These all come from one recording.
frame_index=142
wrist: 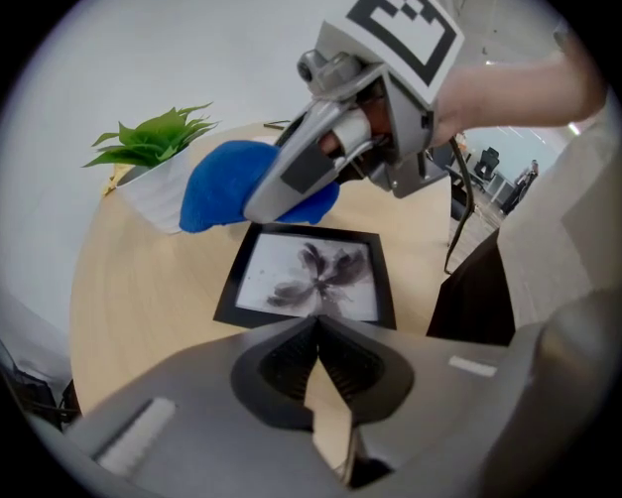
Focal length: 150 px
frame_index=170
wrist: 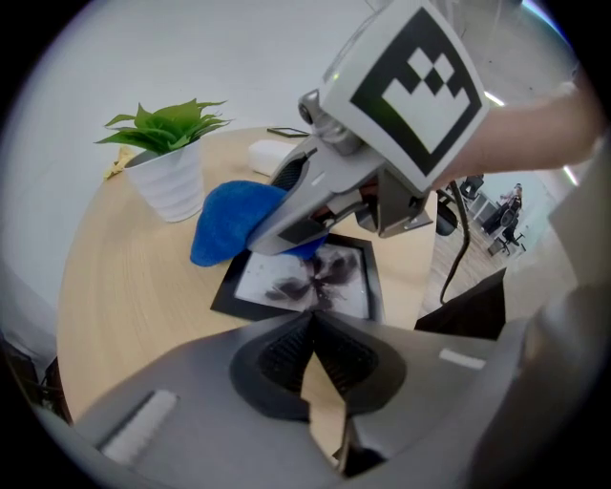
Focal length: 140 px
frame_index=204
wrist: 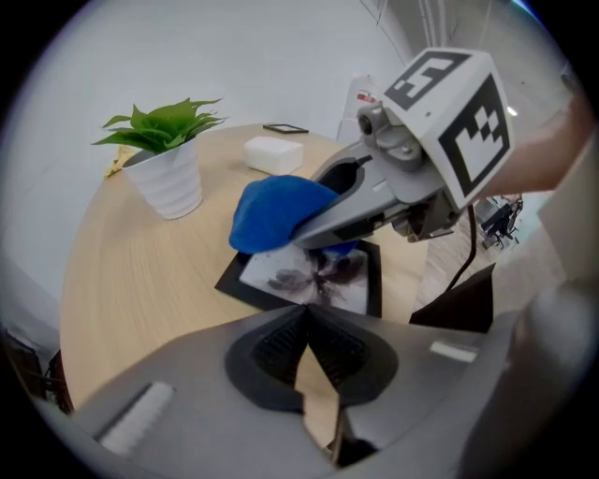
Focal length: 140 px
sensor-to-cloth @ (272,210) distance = 4 inches
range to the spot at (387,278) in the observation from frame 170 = 6 inches
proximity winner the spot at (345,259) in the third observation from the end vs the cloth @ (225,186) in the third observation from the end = the cloth @ (225,186) in the third observation from the end
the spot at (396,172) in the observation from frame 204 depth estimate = 3 inches
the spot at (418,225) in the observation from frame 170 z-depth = 5 inches
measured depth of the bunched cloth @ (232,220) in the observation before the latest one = 5 inches
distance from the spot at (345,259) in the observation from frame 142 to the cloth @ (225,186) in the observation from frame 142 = 5 inches
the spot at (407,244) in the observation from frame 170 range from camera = 8 inches
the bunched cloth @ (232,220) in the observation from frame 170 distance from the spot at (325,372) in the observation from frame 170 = 6 inches
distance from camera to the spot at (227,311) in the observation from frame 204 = 4 inches
